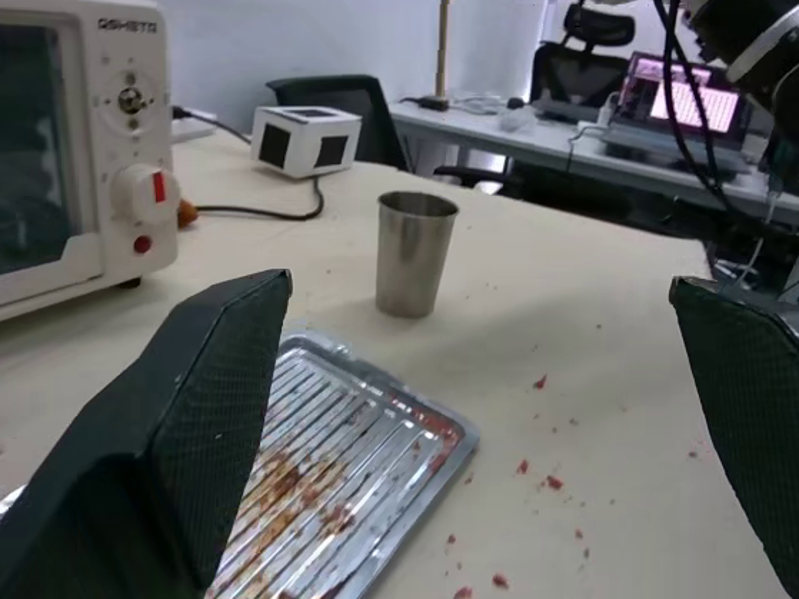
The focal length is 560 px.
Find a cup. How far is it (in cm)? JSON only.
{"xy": [412, 252], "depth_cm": 41.0}
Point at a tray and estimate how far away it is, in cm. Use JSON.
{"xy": [358, 449], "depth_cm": 28.8}
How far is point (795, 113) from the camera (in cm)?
34.3
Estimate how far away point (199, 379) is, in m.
0.07
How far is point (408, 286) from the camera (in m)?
0.42
